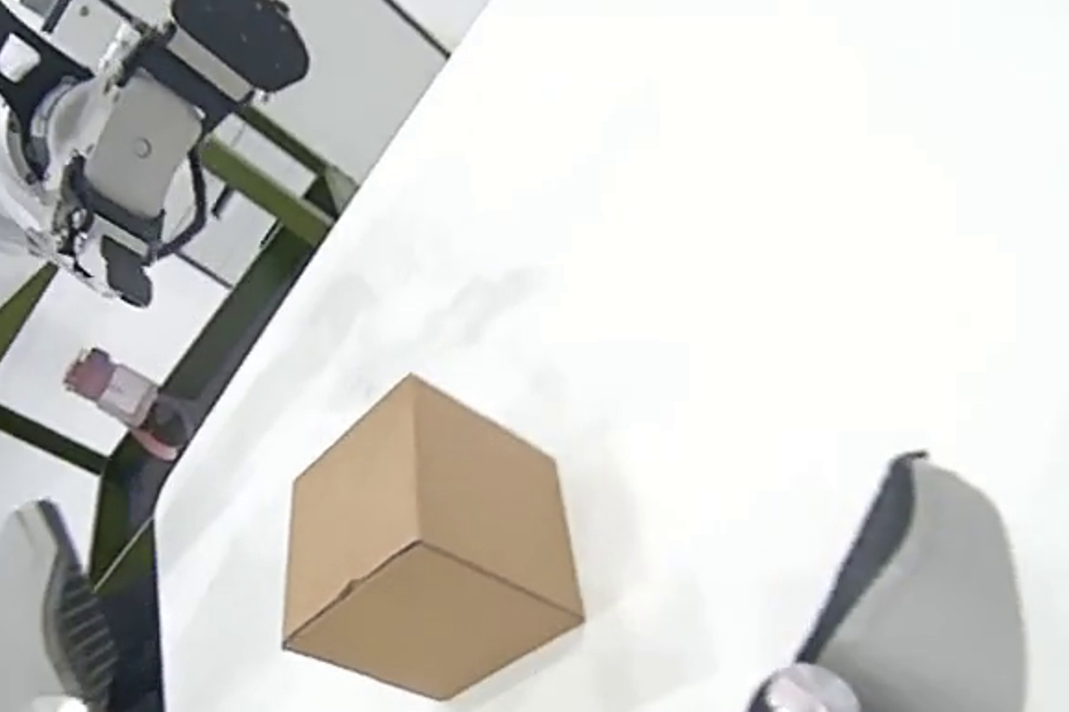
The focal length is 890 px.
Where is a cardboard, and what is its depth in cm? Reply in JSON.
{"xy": [430, 557], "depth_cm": 29.6}
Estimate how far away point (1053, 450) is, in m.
0.221
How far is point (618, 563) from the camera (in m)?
0.329
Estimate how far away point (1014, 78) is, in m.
0.274
